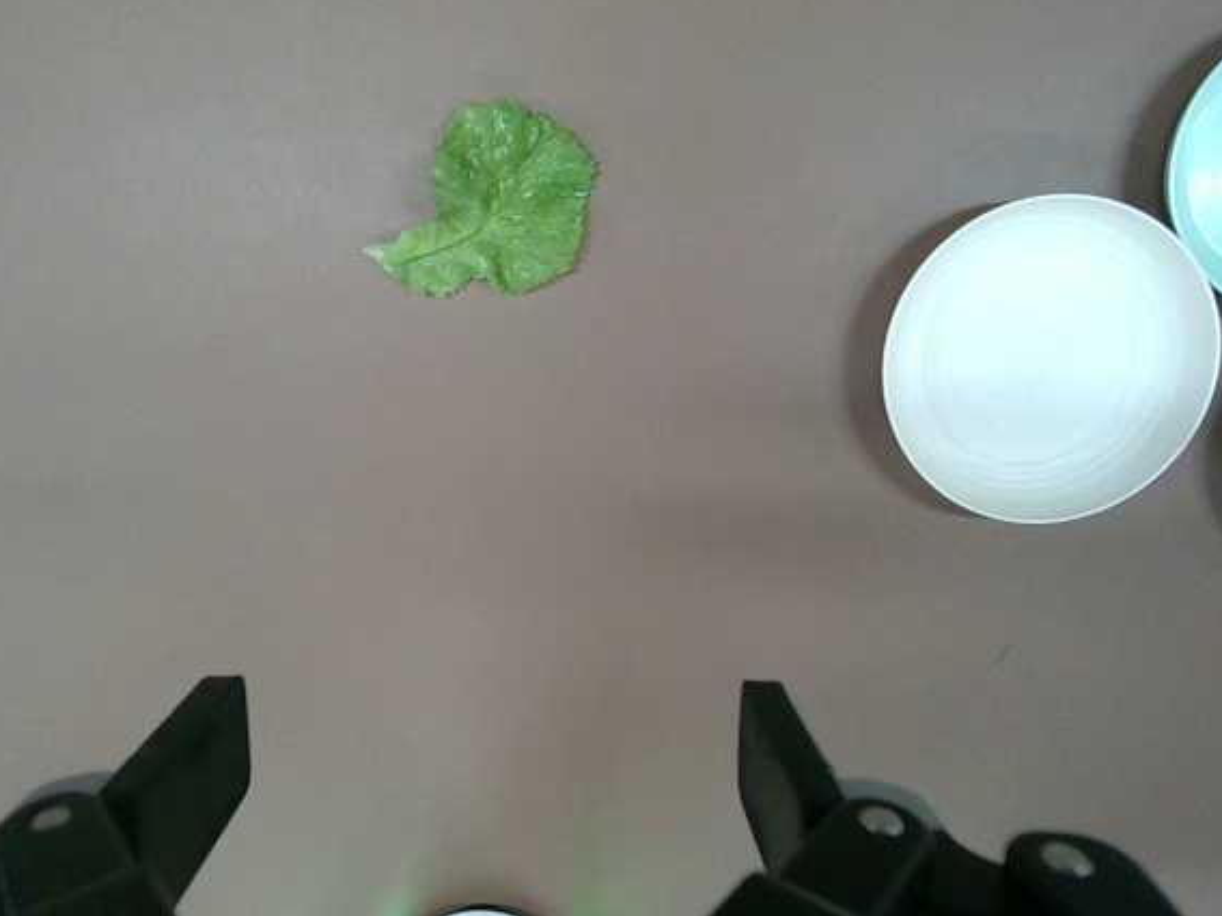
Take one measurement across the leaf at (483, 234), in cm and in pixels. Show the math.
Physical size ≈ 14.1 cm
Opposite edges: (445, 294), (555, 124)
Size in pixels = √((555 − 445)² + (294 − 124)²) = 202 px
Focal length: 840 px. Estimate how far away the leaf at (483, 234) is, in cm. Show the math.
Depth = focal length × physical size / size in pixels = 840 × 14.1 / 202 = 58.6 cm
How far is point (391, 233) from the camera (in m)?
0.598
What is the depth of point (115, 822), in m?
0.109
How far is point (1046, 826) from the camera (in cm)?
64.6
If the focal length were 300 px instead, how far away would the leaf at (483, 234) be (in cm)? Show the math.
Depth = focal length × physical size / size in pixels = 300 × 14.1 / 202 = 20.9 cm
